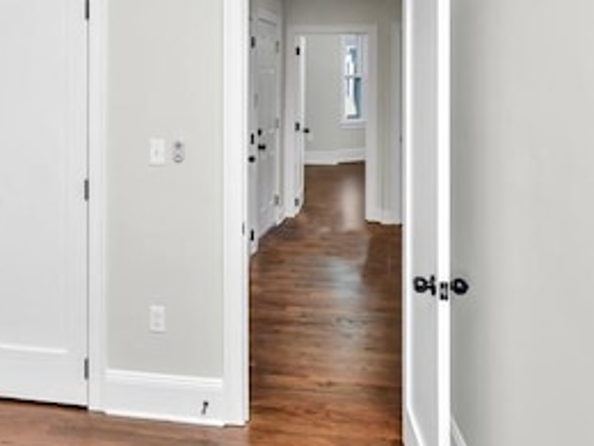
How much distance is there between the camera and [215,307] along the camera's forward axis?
3244 millimetres

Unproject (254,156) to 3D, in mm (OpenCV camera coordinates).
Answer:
(-386, -587, 6120)

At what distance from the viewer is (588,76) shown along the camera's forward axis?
5.28 ft

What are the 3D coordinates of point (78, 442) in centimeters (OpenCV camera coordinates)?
(-94, 93, 303)

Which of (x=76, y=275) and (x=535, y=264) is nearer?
(x=535, y=264)

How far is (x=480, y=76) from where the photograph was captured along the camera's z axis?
244 cm

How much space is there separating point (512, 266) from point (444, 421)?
21.5 inches

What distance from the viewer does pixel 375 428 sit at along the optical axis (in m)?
3.34

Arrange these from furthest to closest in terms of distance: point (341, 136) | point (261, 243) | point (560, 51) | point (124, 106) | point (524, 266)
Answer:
point (341, 136) > point (261, 243) > point (124, 106) > point (524, 266) > point (560, 51)

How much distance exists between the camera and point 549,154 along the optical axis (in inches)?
73.6

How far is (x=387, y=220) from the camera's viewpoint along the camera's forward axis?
310 inches

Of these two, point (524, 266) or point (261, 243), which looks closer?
point (524, 266)

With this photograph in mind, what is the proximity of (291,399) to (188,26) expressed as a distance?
1.83 metres

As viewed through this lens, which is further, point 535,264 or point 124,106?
point 124,106

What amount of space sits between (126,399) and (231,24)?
179cm

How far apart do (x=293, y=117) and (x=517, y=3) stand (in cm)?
589

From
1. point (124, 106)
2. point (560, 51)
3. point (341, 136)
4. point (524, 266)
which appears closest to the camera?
point (560, 51)

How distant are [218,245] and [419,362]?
3.14 ft

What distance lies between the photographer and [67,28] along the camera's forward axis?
3.06 m

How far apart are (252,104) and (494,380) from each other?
13.1 ft

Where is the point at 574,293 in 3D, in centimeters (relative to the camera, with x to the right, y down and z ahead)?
(60, 14, 175)

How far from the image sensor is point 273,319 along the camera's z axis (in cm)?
469

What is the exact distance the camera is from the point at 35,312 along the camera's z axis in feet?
10.8
